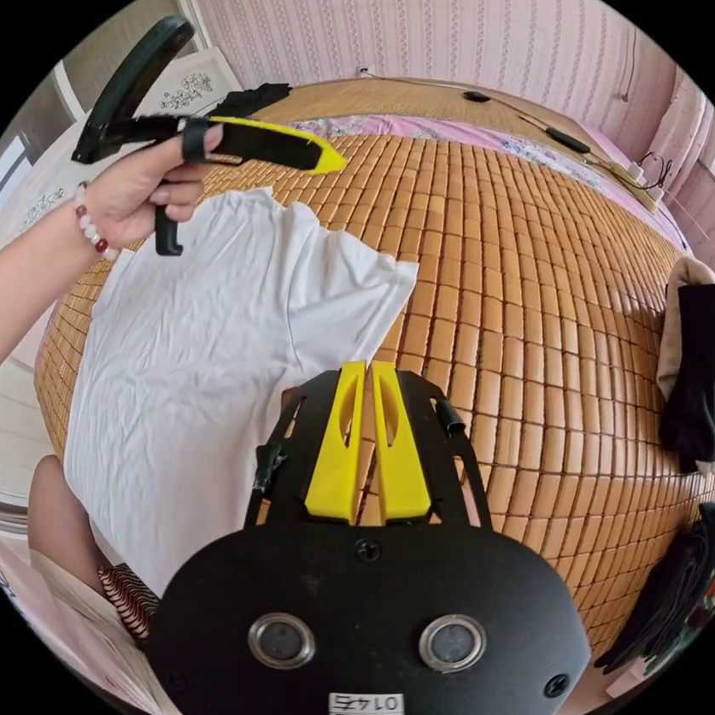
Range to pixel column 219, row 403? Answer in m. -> 0.210 m
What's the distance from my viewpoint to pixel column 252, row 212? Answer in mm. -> 303 mm
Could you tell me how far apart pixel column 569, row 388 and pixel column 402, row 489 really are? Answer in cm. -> 21.6 cm
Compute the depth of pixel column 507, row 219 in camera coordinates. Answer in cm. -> 24.5 cm
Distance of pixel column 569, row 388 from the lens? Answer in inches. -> 6.7 in
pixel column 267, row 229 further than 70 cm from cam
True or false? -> False
